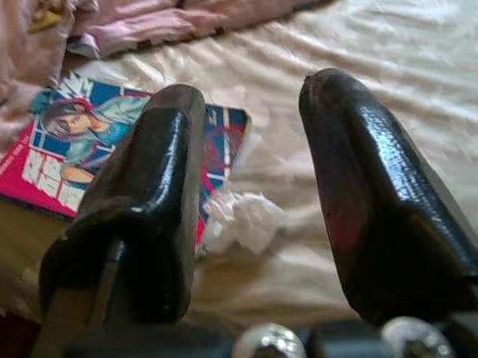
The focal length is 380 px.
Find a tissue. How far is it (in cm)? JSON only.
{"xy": [241, 218], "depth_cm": 29.6}
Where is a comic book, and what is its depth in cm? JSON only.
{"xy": [93, 145], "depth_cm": 35.7}
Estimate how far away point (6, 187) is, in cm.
33.1
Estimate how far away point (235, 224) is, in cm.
29.9
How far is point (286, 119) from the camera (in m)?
0.379
